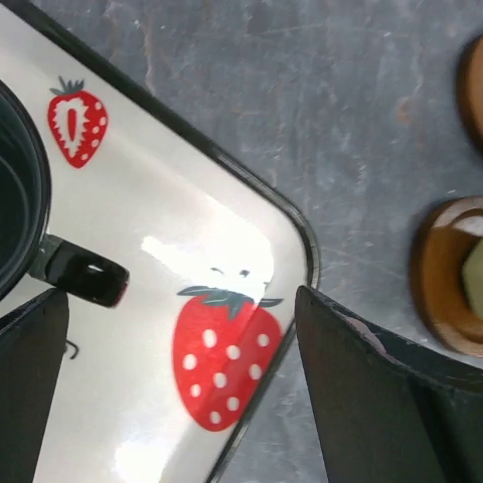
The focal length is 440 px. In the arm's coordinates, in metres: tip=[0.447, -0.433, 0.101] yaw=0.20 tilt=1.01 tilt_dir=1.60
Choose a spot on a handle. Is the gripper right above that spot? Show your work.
Handle: at (69, 267)
Going straight down, the gripper lands at: (141, 294)
Error right in the image ≈ -0.037 m
Error up in the image ≈ 0.010 m
Image right, in the arm's axes = (cos(yaw), sin(yaw)) = (cos(0.20), sin(0.20)) = (0.980, 0.199)
Image up, in the arm's axes = (-sin(yaw), cos(yaw)) = (-0.199, 0.980)
Move = error right × image right + error up × image up = -0.037 × (0.980, 0.199) + 0.010 × (-0.199, 0.980) = (-0.038, 0.002) m
Goal = tip + move = (0.447, -0.433) + (-0.038, 0.002) = (0.409, -0.431) m
Distance to move = √((-0.038)² + 0.002²) = 0.038 m
Lined up (within 0.02 m)? 0.038 ≥ 0.02, so no
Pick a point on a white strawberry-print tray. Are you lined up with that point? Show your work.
White strawberry-print tray: at (161, 205)
Going straight down, the gripper lands at: (141, 294)
Error right in the image ≈ 0.011 m
Error up in the image ≈ 0.047 m
Image right, in the arm's axes = (cos(yaw), sin(yaw)) = (cos(0.20), sin(0.20)) = (0.980, 0.199)
Image up, in the arm's axes = (-sin(yaw), cos(yaw)) = (-0.199, 0.980)
Move = error right × image right + error up × image up = 0.011 × (0.980, 0.199) + 0.047 × (-0.199, 0.980) = (0.001, 0.048) m
Goal = tip + move = (0.447, -0.433) + (0.001, 0.048) = (0.448, -0.385) m
Distance to move = √(0.001² + 0.048²) = 0.048 m
Lined up (within 0.02 m)? 0.048 ≥ 0.02, so no
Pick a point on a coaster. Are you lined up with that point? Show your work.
Coaster: at (467, 218)
Going straight down, the gripper lands at: (141, 294)
Error right in the image ≈ 0.221 m
Error up in the image ≈ 0.047 m
Image right, in the arm's axes = (cos(yaw), sin(yaw)) = (cos(0.20), sin(0.20)) = (0.980, 0.199)
Image up, in the arm's axes = (-sin(yaw), cos(yaw)) = (-0.199, 0.980)
Move = error right × image right + error up × image up = 0.221 × (0.980, 0.199) + 0.047 × (-0.199, 0.980) = (0.207, 0.090) m
Goal = tip + move = (0.447, -0.433) + (0.207, 0.090) = (0.654, -0.343) m
Distance to move = √(0.207² + 0.090²) = 0.226 m
Lined up (within 0.02 m)? 0.226 ≥ 0.02, so no
